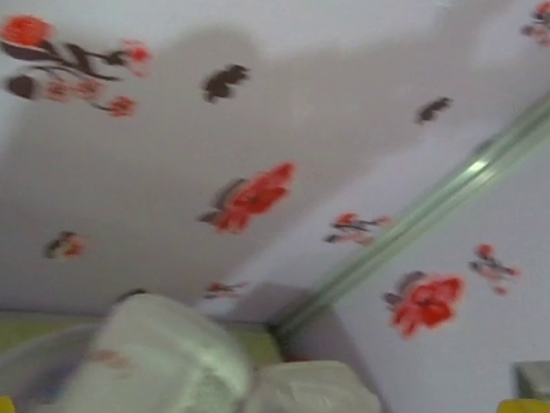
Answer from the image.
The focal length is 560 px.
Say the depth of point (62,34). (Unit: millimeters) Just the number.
371
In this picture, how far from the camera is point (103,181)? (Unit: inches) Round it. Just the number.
19
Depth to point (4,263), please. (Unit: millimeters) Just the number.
518
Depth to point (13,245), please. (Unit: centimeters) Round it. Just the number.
50
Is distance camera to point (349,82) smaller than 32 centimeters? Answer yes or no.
No.
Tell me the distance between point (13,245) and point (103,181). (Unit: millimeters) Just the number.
108
